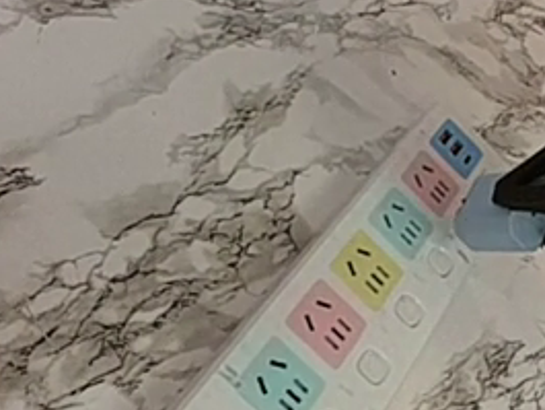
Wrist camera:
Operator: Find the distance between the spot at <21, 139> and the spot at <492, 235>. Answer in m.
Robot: 0.244 meters
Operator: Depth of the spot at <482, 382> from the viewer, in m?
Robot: 0.393 meters
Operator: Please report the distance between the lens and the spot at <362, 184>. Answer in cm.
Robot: 42.2 centimeters
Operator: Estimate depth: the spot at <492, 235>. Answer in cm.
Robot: 34.3 centimeters
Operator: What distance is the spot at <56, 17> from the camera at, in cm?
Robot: 37.7 centimeters
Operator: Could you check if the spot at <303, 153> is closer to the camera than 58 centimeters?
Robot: yes
